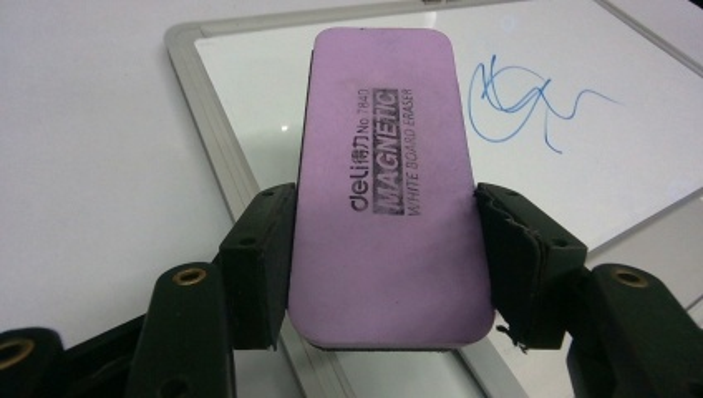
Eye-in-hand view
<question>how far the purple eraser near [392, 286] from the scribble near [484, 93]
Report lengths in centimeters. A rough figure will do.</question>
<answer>22cm</answer>
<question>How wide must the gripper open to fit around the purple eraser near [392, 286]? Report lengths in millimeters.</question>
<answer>46mm</answer>
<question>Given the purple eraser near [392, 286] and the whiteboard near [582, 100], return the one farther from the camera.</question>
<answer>the whiteboard</answer>
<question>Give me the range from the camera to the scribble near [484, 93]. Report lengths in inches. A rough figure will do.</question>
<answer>10in</answer>
